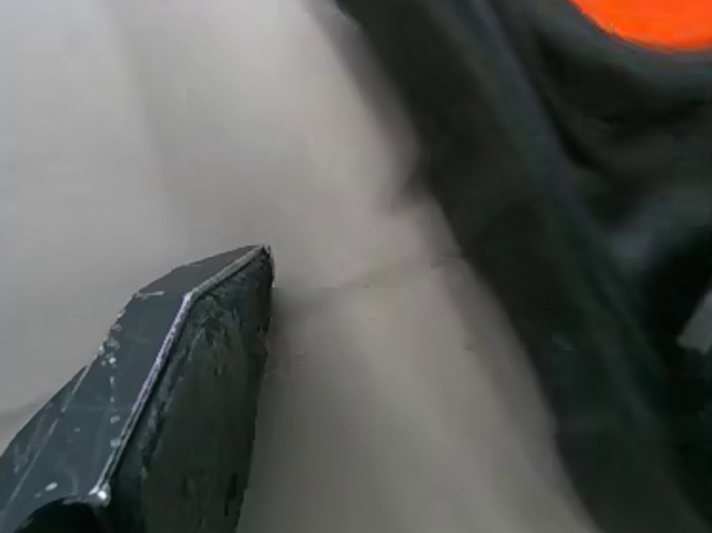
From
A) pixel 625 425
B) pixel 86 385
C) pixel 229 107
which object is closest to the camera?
pixel 86 385

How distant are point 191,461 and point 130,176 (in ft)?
0.153

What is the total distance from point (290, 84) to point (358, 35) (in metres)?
0.015

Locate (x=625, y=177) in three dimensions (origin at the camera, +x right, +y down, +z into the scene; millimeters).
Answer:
(37, -12, 101)

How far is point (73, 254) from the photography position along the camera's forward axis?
0.326ft

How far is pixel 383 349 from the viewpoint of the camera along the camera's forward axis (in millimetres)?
102

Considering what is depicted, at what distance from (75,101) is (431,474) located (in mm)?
70

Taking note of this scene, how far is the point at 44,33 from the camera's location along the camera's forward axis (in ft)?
0.363

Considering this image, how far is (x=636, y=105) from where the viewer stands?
0.318 feet

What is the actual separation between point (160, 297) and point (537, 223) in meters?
0.046

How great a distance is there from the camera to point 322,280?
104 millimetres

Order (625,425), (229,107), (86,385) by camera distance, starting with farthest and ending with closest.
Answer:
(229,107) → (625,425) → (86,385)

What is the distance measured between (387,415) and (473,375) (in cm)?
1.4

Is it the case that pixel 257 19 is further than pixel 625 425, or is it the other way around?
pixel 257 19

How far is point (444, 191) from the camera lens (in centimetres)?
11.3

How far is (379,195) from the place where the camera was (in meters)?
0.111

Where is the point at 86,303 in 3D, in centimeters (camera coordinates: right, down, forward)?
(-3.3, 0.4, 9.7)

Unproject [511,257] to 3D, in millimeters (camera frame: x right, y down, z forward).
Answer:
(22, -1, 103)

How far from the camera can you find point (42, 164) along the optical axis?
0.103 metres

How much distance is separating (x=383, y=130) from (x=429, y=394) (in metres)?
0.041

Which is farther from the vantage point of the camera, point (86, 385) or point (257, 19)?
point (257, 19)

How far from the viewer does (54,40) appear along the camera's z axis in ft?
0.363
